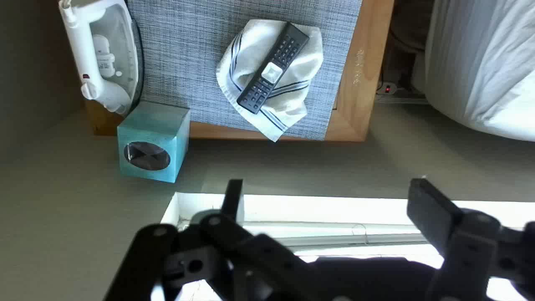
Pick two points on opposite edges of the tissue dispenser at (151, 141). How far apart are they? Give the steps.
True size: about 16.5 cm
Opposite edges: (146, 178), (157, 103)
Size in pixels = sqrt((157 - 146)^2 + (178 - 103)^2) = 76 px
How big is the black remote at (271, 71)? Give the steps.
True size: about 18.5 cm
Opposite edges: (247, 109), (298, 29)
Size in pixels = sqrt((298 - 247)^2 + (109 - 29)^2) = 95 px
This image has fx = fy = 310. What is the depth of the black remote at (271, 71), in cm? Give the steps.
Depth = focal length * true size / size in pixels = 310 * 18.5 / 95 = 60.4 cm
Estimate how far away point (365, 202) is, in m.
0.684
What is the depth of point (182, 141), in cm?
63.5
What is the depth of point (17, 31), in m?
0.784
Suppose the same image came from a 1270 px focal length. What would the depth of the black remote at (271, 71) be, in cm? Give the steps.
Depth = focal length * true size / size in pixels = 1270 * 18.5 / 95 = 247.3 cm
